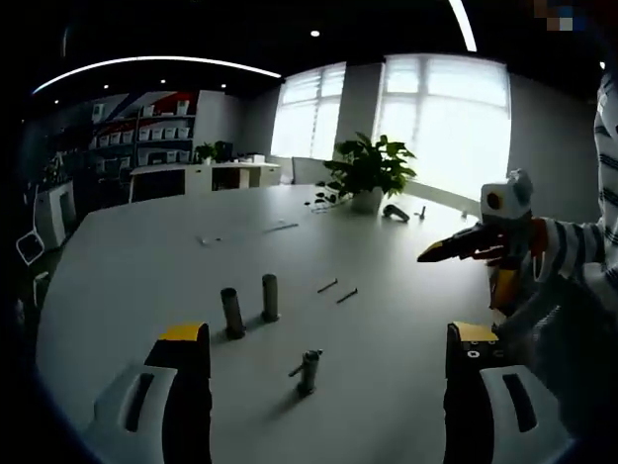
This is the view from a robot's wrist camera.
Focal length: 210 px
Hey, which is nearer the camera, the spot at (429, 205) or the spot at (419, 211)?
a) the spot at (429, 205)
b) the spot at (419, 211)

b) the spot at (419, 211)

Camera distance of the spot at (346, 119)?
a) 12.3 feet
b) 17.4 feet
c) 8.8 feet

c) 8.8 feet

Tell me the distance from the viewpoint to the spot at (258, 134).
a) 20.3 feet
b) 40.8 feet
c) 28.8 feet
d) 14.3 feet

d) 14.3 feet

Tell me if the spot at (302, 285) is nearer to the camera than 0.59 feet.
a) Yes
b) No

b) No

Of the spot at (236, 368) and the spot at (239, 150), which is a longer way from the camera?
a) the spot at (239, 150)
b) the spot at (236, 368)

a) the spot at (239, 150)

